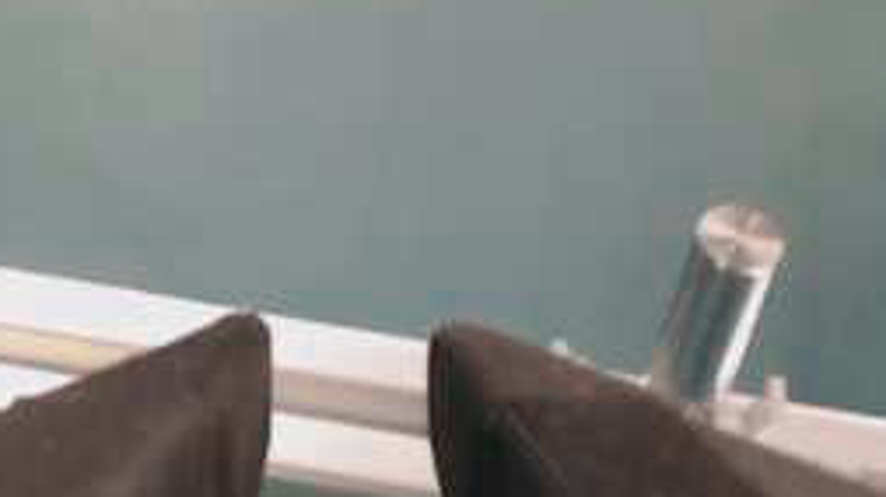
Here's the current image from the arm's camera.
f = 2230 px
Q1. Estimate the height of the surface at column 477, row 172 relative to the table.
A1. 0mm

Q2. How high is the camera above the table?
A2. 306mm

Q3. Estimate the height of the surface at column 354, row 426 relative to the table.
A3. 19mm

